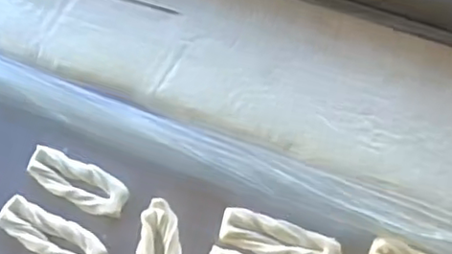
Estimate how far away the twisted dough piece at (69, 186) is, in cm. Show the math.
Opposite edges: (31, 156), (123, 206)
Real span ~ 10.1 cm
Apparent span = sqrt((123 - 31)**2 + (206 - 156)**2) = 105 px
Focal length ~ 640 px
Distance = focal length * real span / apparent span = 640 * 10.1 / 105 = 61.6 cm
